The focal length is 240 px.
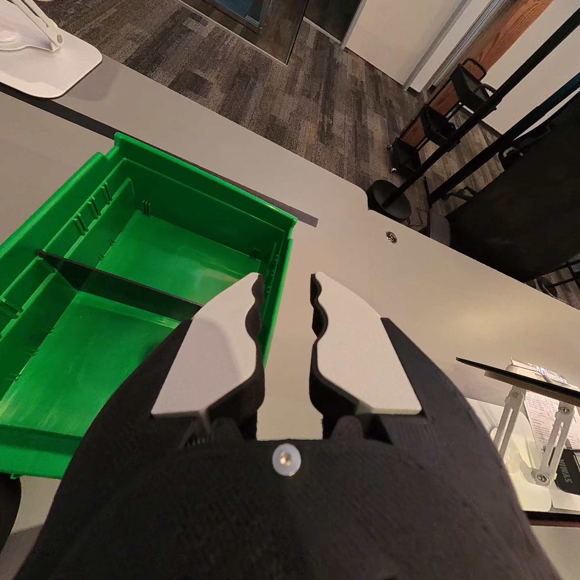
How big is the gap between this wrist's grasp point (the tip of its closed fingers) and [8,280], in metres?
0.216

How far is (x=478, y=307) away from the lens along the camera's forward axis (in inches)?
24.72

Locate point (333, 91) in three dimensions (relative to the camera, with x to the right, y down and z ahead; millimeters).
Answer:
(416, -1906, 2335)

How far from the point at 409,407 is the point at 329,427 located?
298mm

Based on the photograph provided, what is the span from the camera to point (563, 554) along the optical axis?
16.86 inches

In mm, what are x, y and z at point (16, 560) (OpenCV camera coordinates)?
(-209, 206, 186)

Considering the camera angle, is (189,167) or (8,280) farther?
(189,167)

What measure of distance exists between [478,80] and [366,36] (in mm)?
1905

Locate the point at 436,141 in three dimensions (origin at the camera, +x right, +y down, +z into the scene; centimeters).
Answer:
(111.1, -112.3, 184.0)

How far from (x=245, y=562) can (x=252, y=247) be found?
34.3 centimetres

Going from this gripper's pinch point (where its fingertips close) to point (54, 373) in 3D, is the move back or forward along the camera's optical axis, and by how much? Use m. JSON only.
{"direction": "forward", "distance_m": 0.088}

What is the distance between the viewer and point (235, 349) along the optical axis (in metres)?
0.081

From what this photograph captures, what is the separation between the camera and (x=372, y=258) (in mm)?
539

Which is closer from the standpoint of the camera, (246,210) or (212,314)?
(212,314)

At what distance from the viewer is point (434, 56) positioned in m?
2.883

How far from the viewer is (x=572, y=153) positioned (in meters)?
0.749

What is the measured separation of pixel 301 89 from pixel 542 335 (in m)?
2.417

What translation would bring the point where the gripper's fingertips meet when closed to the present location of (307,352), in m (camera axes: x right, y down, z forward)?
(0.028, 0.099, 0.210)

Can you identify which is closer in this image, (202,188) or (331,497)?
(331,497)

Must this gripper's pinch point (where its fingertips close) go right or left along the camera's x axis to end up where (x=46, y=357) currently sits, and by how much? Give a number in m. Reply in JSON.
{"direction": "left", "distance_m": 0.234}

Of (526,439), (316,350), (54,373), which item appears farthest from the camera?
(526,439)

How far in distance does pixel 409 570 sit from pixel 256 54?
2864mm

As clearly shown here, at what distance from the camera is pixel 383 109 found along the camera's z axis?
8.670 ft

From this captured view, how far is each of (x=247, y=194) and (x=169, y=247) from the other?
0.430ft

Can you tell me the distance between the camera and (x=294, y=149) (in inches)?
68.04

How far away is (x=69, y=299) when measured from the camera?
0.845 feet

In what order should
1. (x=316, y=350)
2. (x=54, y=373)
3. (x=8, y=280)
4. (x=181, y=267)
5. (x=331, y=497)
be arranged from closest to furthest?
1. (x=331, y=497)
2. (x=316, y=350)
3. (x=8, y=280)
4. (x=54, y=373)
5. (x=181, y=267)
